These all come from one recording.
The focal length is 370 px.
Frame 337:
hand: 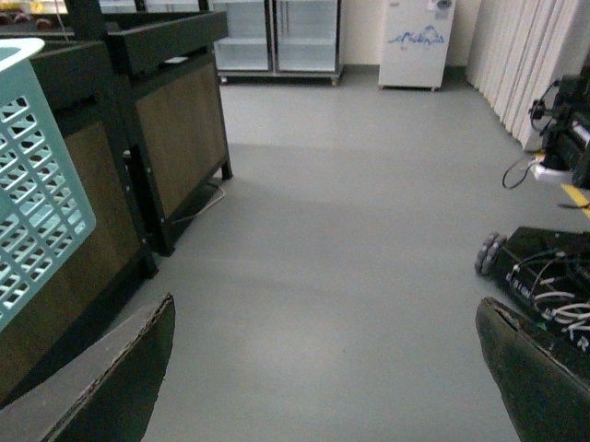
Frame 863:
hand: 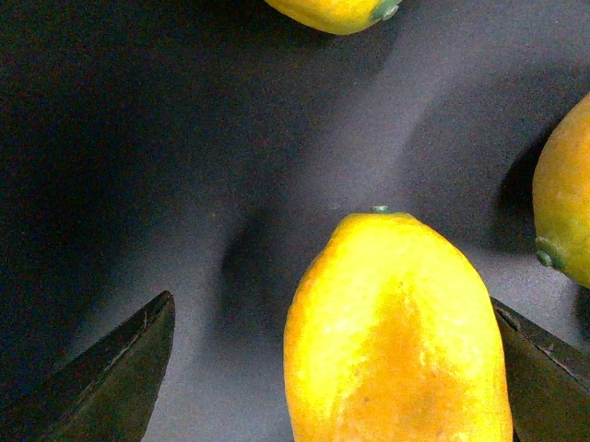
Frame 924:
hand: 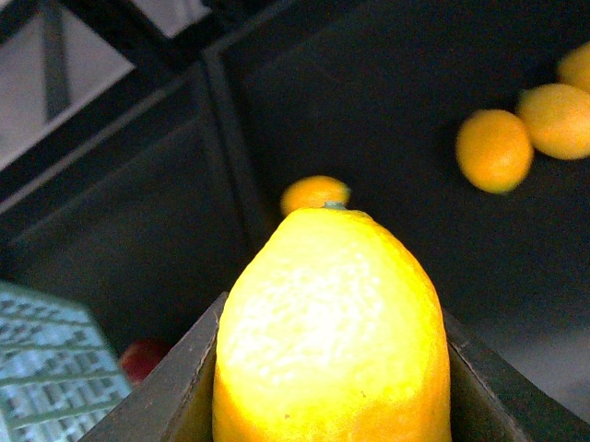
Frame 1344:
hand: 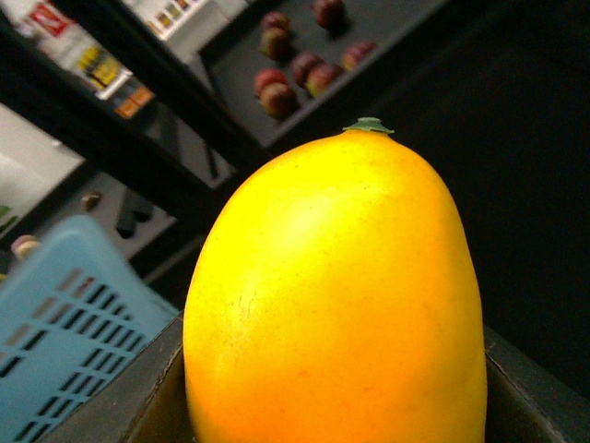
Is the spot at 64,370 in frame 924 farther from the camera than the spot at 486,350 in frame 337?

yes

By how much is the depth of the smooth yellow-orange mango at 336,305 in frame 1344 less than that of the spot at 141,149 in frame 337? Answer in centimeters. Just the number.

90.6

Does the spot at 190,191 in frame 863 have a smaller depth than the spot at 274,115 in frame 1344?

yes

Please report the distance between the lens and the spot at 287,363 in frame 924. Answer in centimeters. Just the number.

6.6

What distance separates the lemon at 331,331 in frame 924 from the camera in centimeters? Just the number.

6.8

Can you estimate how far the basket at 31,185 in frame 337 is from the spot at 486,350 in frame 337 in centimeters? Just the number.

37.7

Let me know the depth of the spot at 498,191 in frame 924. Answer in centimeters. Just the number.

37.3

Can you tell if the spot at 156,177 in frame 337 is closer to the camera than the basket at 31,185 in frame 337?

no

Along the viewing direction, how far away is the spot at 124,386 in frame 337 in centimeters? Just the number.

7.4

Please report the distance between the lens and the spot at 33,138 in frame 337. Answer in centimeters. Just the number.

31.6

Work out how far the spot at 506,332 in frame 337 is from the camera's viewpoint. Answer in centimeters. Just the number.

8.6

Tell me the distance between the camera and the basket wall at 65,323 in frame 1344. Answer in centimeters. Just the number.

33.2

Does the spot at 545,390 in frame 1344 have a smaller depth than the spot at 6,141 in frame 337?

yes

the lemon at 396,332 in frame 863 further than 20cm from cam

no

